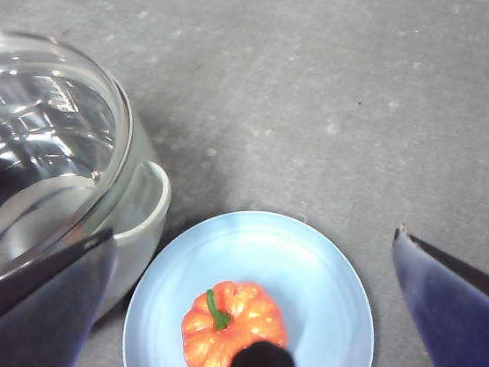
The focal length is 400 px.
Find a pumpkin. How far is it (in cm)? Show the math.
Pixel: (232, 326)
Opposite edges: (183, 347), (275, 303)
Span in the image = √((275 − 183)² + (347 − 303)²) = 102 px
Actual span ≈ 7.3 cm
Depth = focal length × actual span ÷ span in the image = 400 × 7.3 ÷ 102 = 28.6 cm
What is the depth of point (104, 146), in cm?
39.4
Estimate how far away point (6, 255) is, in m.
0.381
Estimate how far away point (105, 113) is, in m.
0.350
